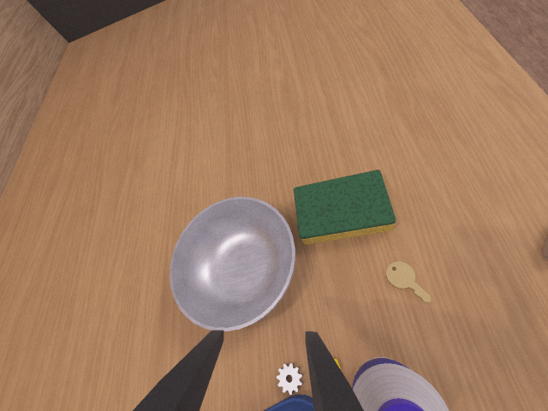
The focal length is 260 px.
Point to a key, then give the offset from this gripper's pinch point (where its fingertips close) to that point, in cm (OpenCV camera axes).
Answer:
[405,279], offset (13.6, 0.2, 11.7)

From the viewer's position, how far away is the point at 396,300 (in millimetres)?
258

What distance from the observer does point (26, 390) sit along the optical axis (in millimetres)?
329

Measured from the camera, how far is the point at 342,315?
0.872ft

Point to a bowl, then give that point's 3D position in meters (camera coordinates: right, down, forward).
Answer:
(232, 264), at (-0.051, 0.071, 0.320)

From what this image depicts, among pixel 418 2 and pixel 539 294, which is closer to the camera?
pixel 539 294

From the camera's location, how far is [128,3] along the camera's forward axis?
72.8 centimetres

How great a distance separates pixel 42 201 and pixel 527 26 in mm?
1781

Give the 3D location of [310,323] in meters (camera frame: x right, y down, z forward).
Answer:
(0.038, 0.121, 0.271)

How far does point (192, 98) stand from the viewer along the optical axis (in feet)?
1.629

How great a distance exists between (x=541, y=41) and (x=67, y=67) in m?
1.700

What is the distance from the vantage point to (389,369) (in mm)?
164

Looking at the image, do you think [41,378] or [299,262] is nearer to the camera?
[299,262]

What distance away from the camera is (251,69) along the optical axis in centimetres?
48.5

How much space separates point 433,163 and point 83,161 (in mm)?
591

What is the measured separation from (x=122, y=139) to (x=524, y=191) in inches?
23.78

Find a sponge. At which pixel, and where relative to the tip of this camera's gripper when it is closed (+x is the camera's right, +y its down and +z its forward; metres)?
[343, 208], offset (0.081, -0.068, 0.143)

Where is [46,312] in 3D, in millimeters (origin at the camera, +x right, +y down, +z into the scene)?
(-322, 152, 373)

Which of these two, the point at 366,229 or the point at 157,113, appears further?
the point at 157,113

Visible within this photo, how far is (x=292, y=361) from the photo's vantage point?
10.25 inches

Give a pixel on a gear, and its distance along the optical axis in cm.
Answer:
(285,379), 24.7 cm
